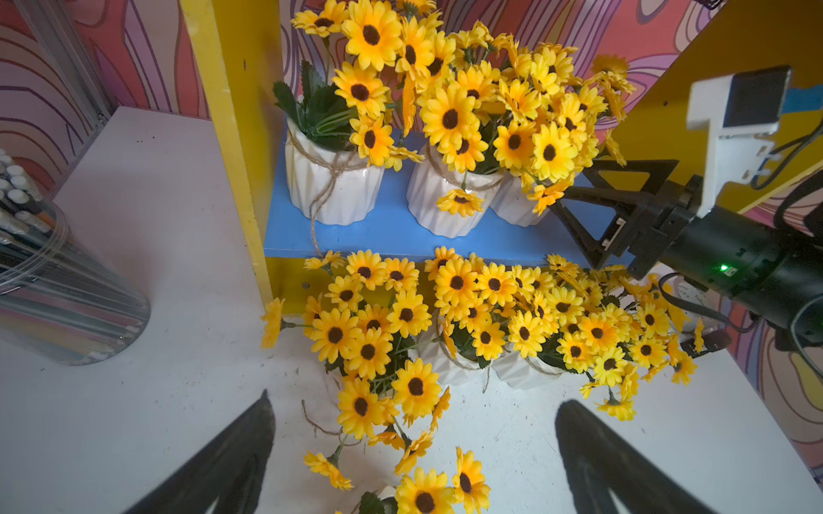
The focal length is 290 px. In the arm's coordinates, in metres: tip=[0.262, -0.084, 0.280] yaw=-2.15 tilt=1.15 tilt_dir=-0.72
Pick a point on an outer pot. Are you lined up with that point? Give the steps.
Outer pot: at (352, 198)
Where the gripper would land if lowered vertically: (334, 467)
Offset right in the picture ≈ -0.030 m (as if seen from straight overhead; perspective puts the point's pixel right of the landing spot)
Offset up in the picture ≈ 0.177 m
Picture right, in the arm's axes = (cos(yaw), sin(yaw)) = (cos(-2.15), sin(-2.15)) = (-0.547, -0.837)
Picture up, in the arm's axes = (-sin(yaw), cos(yaw)) = (0.837, -0.547)
Move = offset right * picture right + offset up * picture up = -0.030 * (-0.547, -0.837) + 0.177 * (0.837, -0.547) = (0.165, -0.072) m
Target = tip + move = (0.262, -0.084) + (0.165, -0.072) = (0.427, -0.156) m
Distance to move = sqrt(0.165^2 + (-0.072)^2) = 0.180 m
Lined up (within 0.02 m)? 0.180 >= 0.02, so no
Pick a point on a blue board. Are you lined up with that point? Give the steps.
Blue board: at (390, 232)
Where the gripper would land if lowered vertically: (334, 467)
Offset right in the picture ≈ 0.013 m
Offset up in the picture ≈ 0.182 m
Picture right, in the arm's axes = (cos(yaw), sin(yaw)) = (cos(-2.15), sin(-2.15)) = (-0.547, -0.837)
Picture up, in the arm's axes = (-sin(yaw), cos(yaw)) = (0.837, -0.547)
Move = offset right * picture right + offset up * picture up = 0.013 * (-0.547, -0.837) + 0.182 * (0.837, -0.547) = (0.145, -0.110) m
Target = tip + move = (0.262, -0.084) + (0.145, -0.110) = (0.407, -0.194) m
Distance to move = sqrt(0.145^2 + (-0.110)^2) = 0.182 m
Lined up (within 0.02 m)? 0.182 >= 0.02, so no
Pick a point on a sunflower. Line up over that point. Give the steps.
Sunflower: at (373, 27)
Where the gripper would land if lowered vertically: (334, 467)
Offset right in the picture ≈ -0.038 m (as if seen from straight overhead; perspective puts the point's pixel right of the landing spot)
Offset up in the picture ≈ 0.184 m
Picture right, in the arm's axes = (cos(yaw), sin(yaw)) = (cos(-2.15), sin(-2.15)) = (-0.547, -0.837)
Picture up, in the arm's axes = (-sin(yaw), cos(yaw)) = (0.837, -0.547)
Move = offset right * picture right + offset up * picture up = -0.038 * (-0.547, -0.837) + 0.184 * (0.837, -0.547) = (0.175, -0.069) m
Target = tip + move = (0.262, -0.084) + (0.175, -0.069) = (0.437, -0.153) m
Distance to move = sqrt(0.175^2 + (-0.069)^2) = 0.188 m
Already lined up (within 0.02 m)? 0.188 >= 0.02, so no
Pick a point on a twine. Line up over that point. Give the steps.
Twine: at (338, 168)
Where the gripper would land if lowered vertically: (334, 467)
Offset right in the picture ≈ -0.045 m
Offset up in the picture ≈ 0.173 m
Picture right, in the arm's axes = (cos(yaw), sin(yaw)) = (cos(-2.15), sin(-2.15)) = (-0.547, -0.837)
Picture up, in the arm's axes = (-sin(yaw), cos(yaw)) = (0.837, -0.547)
Move = offset right * picture right + offset up * picture up = -0.045 * (-0.547, -0.837) + 0.173 * (0.837, -0.547) = (0.169, -0.057) m
Target = tip + move = (0.262, -0.084) + (0.169, -0.057) = (0.431, -0.141) m
Distance to move = sqrt(0.169^2 + (-0.057)^2) = 0.178 m
Already lined up (within 0.02 m)? 0.178 >= 0.02, so no
